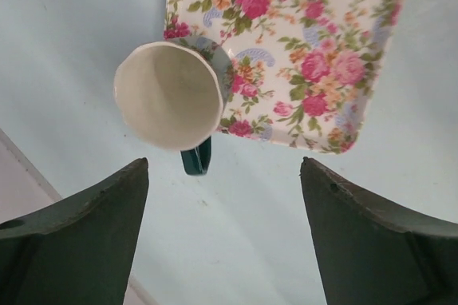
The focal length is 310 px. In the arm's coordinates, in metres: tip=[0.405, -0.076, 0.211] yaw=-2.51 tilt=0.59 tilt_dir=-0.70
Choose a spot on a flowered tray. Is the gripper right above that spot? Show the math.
Flowered tray: pixel (301, 6)
Where the gripper would land: (256, 89)
Error right in the image ≈ 0.042 m
Error up in the image ≈ 0.081 m
Image right, in the arm's axes = (cos(yaw), sin(yaw)) = (cos(-2.51), sin(-2.51)) = (-0.807, -0.590)
Image up, in the arm's axes = (-sin(yaw), cos(yaw)) = (0.590, -0.807)
Move = error right × image right + error up × image up = 0.042 × (-0.807, -0.590) + 0.081 × (0.590, -0.807) = (0.014, -0.090) m
Goal = tip + move = (0.405, -0.076) + (0.014, -0.090) = (0.419, -0.166) m
Distance to move = √(0.014² + (-0.090)²) = 0.091 m
Lined up (within 0.02 m)? 0.091 ≥ 0.02, so no
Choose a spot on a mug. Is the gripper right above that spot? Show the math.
Mug: pixel (180, 112)
Where the gripper would land: (256, 89)
Error right in the image ≈ -0.051 m
Error up in the image ≈ -0.001 m
Image right, in the arm's axes = (cos(yaw), sin(yaw)) = (cos(-2.51), sin(-2.51)) = (-0.807, -0.590)
Image up, in the arm's axes = (-sin(yaw), cos(yaw)) = (0.590, -0.807)
Move = error right × image right + error up × image up = -0.051 × (-0.807, -0.590) + (-0.001) × (0.590, -0.807) = (0.041, 0.031) m
Goal = tip + move = (0.405, -0.076) + (0.041, 0.031) = (0.446, -0.045) m
Distance to move = √(0.041² + 0.031²) = 0.051 m
Lined up (within 0.02 m)? 0.051 ≥ 0.02, so no
